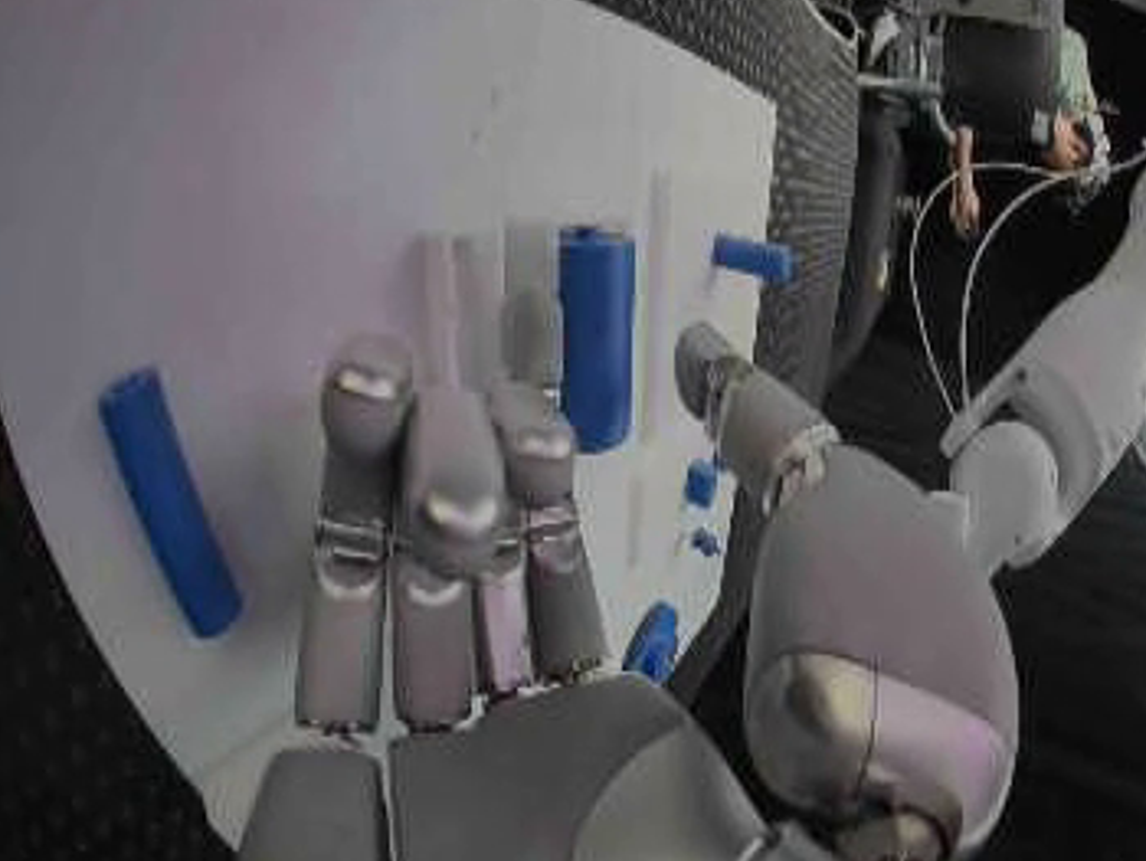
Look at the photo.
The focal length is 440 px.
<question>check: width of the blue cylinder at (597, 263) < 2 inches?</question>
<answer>Yes.</answer>
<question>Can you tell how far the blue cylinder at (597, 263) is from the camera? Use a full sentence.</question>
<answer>From the viewpoint of this photo, the blue cylinder at (597, 263) is 134 millimeters away.</answer>
